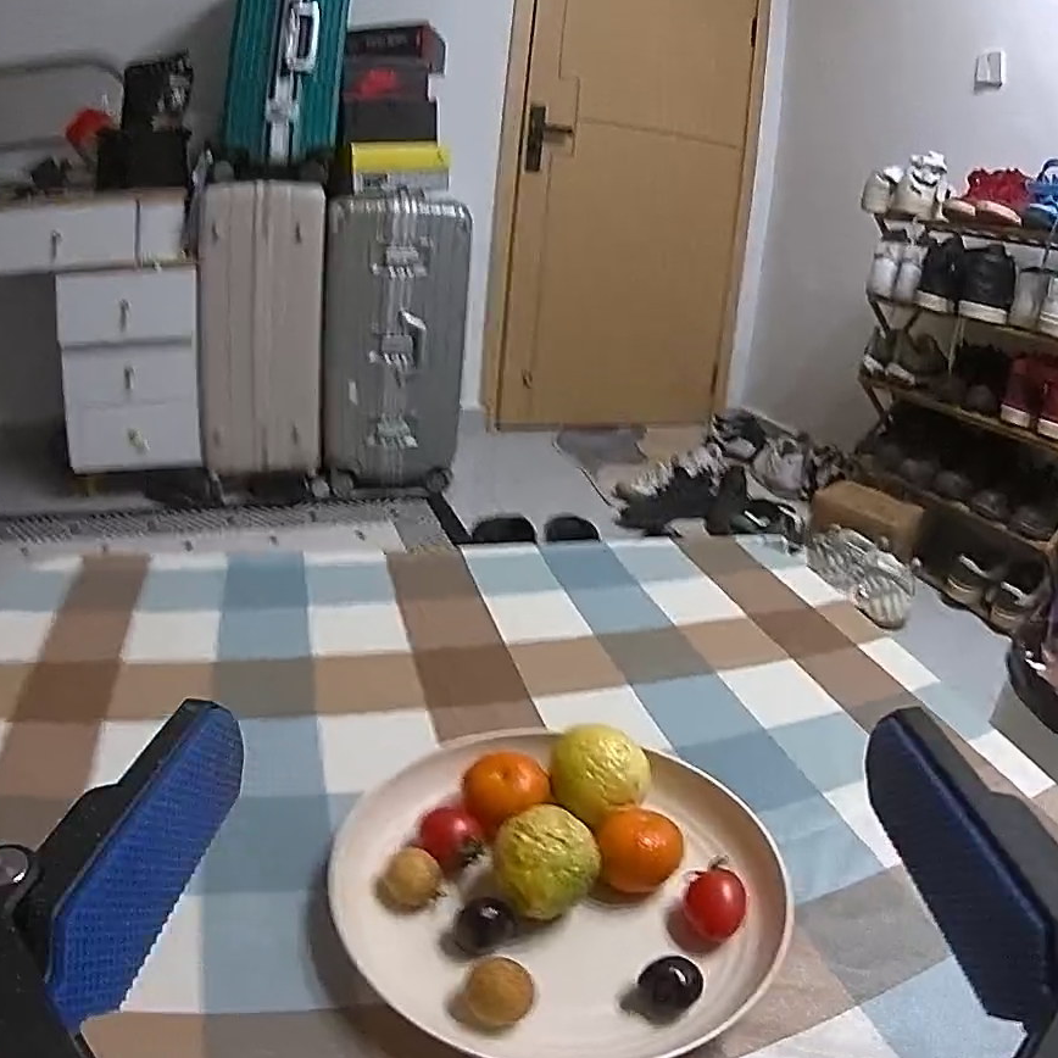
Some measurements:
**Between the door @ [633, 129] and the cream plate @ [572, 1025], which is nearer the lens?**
The cream plate

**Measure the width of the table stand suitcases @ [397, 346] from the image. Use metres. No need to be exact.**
About 0.35 metres

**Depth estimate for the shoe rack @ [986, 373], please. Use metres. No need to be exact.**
About 1.55 metres

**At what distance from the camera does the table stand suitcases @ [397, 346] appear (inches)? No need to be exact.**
About 69 inches

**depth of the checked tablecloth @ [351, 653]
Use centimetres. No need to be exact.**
About 48 centimetres

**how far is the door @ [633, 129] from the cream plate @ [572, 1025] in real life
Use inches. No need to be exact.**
About 98 inches

